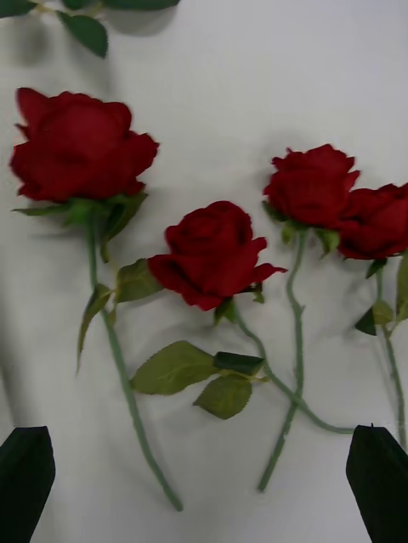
the point at (163, 68) depth value - 28.0 cm.
the point at (161, 184) depth value - 27.3 cm.
the point at (130, 464) depth value - 25.0 cm.
the point at (213, 139) depth value - 29.3 cm.
the point at (82, 296) depth value - 24.5 cm.
